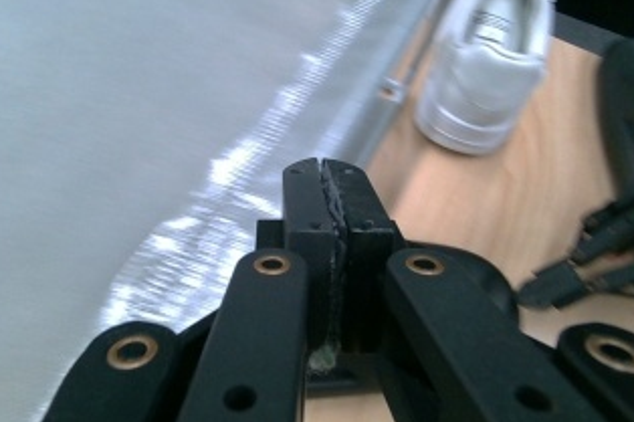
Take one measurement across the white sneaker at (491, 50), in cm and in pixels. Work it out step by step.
Actual size ≈ 8.4 cm
Edges: (437, 36), (544, 64)
Size in pixels = √((544 - 437)² + (64 - 36)²) = 111 px
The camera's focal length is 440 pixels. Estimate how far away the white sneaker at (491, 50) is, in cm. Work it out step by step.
Depth = focal length × actual size / size in pixels = 440 × 8.4 / 111 = 33.3 cm
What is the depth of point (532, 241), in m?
0.355
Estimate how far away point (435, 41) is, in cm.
40.5
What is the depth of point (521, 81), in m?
0.321
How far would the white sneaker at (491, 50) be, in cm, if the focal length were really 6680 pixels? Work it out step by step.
Depth = focal length × actual size / size in pixels = 6680 × 8.4 / 111 = 505.5 cm
